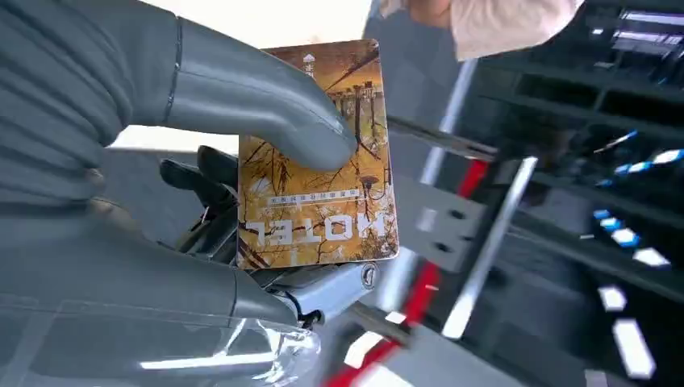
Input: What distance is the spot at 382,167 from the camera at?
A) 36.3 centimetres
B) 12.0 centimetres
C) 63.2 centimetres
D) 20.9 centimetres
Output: B
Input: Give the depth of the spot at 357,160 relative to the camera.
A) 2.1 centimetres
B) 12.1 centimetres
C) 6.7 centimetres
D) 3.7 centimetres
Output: B
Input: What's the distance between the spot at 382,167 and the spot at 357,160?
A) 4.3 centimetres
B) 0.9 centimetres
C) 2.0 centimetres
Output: B
